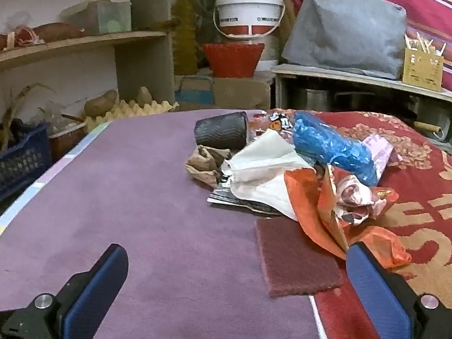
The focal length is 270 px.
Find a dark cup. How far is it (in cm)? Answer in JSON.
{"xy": [222, 131], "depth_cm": 38.5}
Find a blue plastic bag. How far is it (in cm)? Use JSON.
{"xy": [315, 139], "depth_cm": 29.6}
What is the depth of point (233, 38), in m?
1.023
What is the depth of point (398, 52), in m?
0.770
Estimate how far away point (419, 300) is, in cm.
6.3
